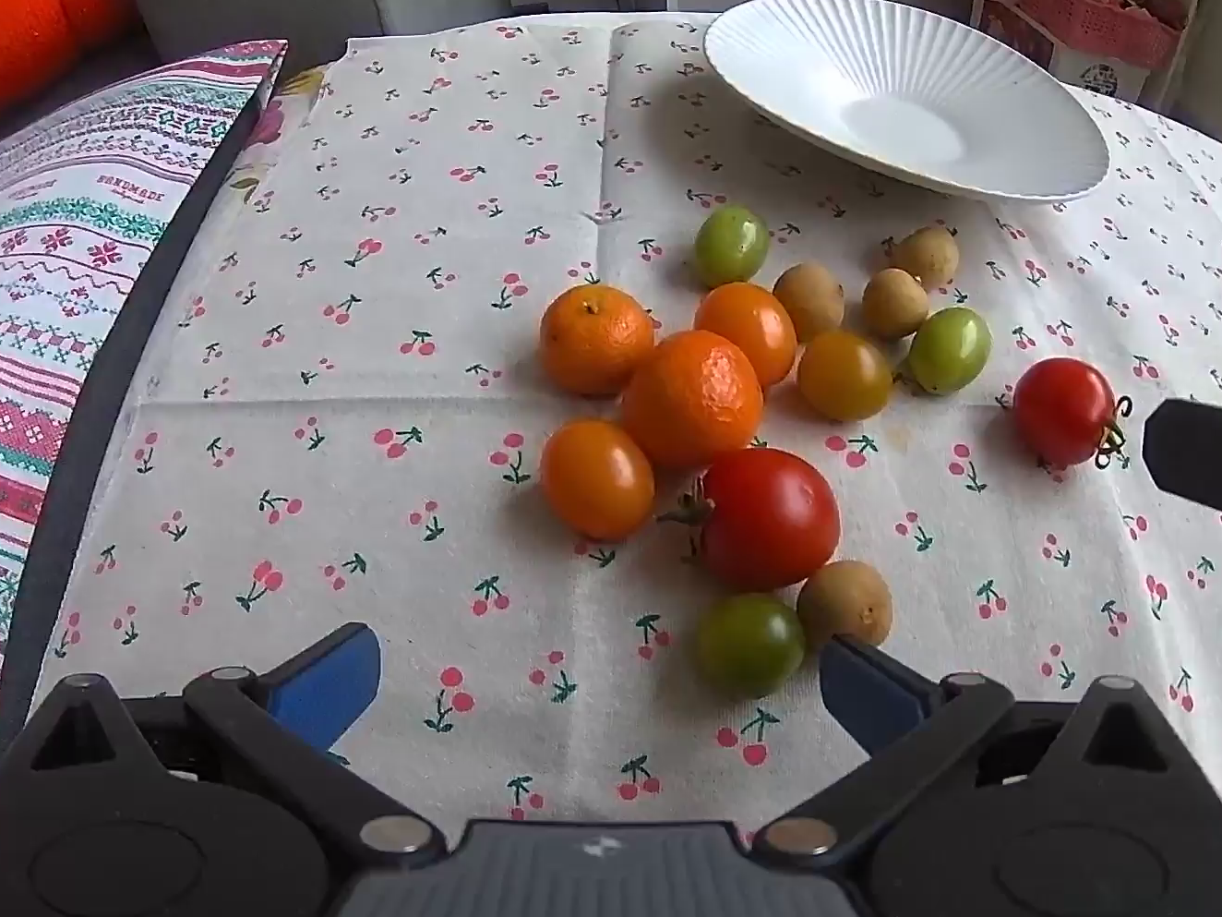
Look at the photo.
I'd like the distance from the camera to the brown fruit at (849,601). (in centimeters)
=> 16.4
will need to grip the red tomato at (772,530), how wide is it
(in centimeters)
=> 3.6
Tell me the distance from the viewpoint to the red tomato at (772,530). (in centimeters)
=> 17.1
